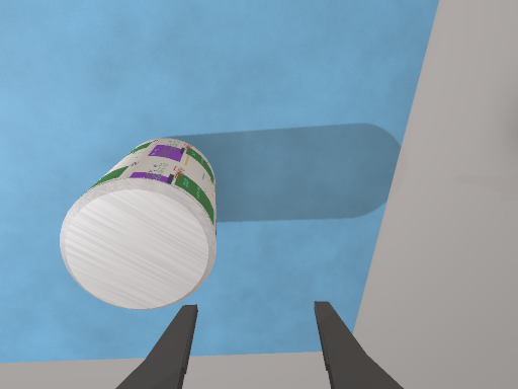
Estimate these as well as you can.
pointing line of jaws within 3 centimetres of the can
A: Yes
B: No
B
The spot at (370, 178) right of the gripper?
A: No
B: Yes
B
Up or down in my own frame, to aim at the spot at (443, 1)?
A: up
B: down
A
